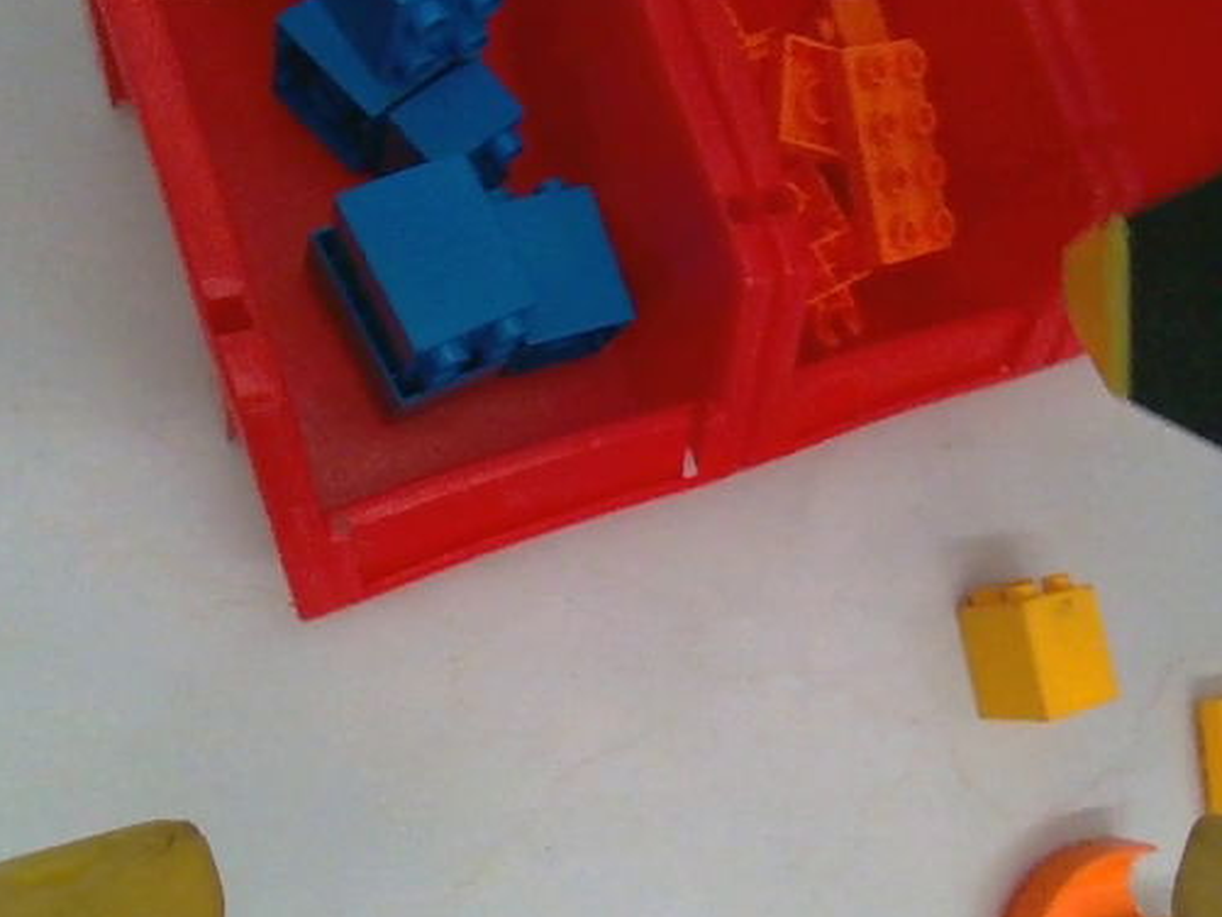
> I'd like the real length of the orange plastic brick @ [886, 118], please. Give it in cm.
6.3
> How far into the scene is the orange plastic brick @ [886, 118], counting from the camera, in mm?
286
